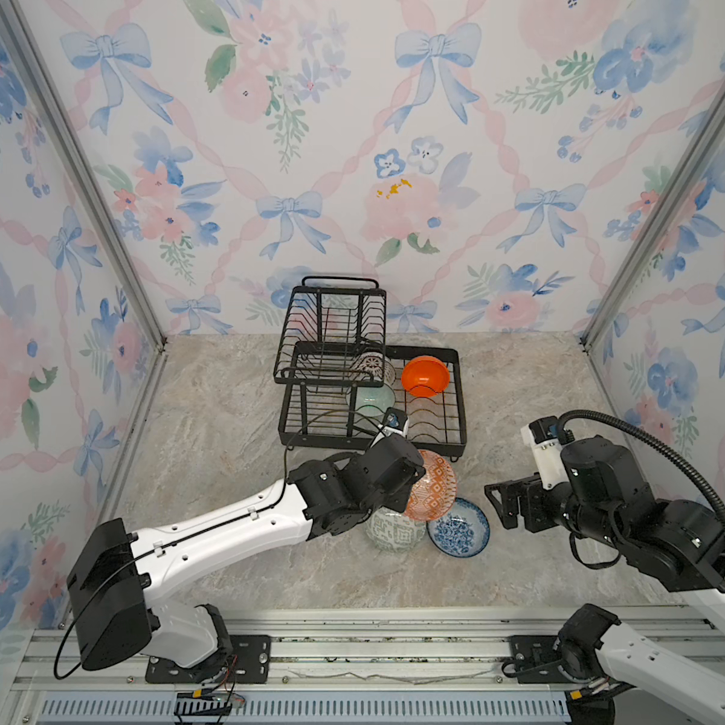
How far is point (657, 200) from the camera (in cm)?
95.9
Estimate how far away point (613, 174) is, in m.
0.927
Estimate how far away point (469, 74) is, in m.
0.798
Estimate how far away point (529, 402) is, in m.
1.106
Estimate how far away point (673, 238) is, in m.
0.960
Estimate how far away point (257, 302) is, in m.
1.177
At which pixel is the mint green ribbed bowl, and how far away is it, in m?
(372, 402), 1.064 m
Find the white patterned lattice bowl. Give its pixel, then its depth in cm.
(368, 371), 80.5 cm
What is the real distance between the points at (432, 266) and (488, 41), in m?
0.443
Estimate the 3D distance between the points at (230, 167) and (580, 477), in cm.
84.9
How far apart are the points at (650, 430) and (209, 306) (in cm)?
111.2
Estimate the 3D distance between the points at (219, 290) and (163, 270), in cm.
13.5
